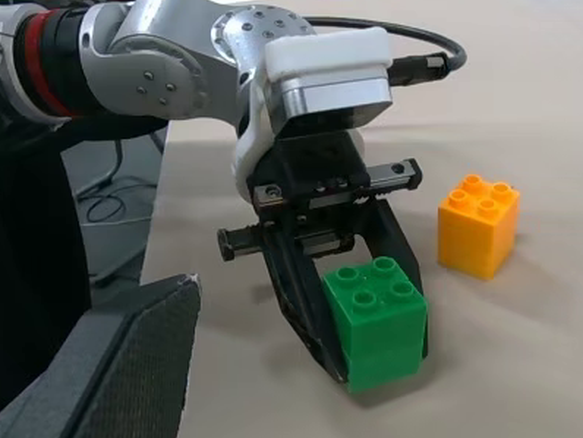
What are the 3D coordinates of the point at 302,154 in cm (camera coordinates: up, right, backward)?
(2.7, 0.5, -24.7)

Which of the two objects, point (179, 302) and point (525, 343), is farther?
point (525, 343)

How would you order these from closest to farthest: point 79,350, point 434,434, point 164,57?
point 79,350, point 434,434, point 164,57

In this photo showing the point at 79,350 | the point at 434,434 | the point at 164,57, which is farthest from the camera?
the point at 164,57

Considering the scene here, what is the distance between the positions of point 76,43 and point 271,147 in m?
0.13

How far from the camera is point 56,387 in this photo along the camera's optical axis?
66mm

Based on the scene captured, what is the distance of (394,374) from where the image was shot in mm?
224

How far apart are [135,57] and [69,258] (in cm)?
70.7

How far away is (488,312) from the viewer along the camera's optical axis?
0.27 m

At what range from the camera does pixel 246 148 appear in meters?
0.25

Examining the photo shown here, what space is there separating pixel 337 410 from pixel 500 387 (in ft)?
0.22

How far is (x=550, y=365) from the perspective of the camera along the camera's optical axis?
0.24 meters

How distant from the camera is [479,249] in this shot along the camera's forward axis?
274 millimetres

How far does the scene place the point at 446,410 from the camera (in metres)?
0.23

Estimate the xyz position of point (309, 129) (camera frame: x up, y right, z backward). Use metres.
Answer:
(0.035, 0.008, -0.227)

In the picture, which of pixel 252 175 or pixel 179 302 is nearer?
pixel 179 302

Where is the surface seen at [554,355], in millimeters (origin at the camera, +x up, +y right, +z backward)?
(-59, 114, -240)

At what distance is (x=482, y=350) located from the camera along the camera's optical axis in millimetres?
248

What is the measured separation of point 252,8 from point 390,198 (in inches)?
5.22

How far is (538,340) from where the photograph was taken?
0.811 feet

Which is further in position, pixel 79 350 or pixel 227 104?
pixel 227 104

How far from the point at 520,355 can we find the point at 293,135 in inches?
5.34

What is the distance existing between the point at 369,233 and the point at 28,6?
0.748 ft
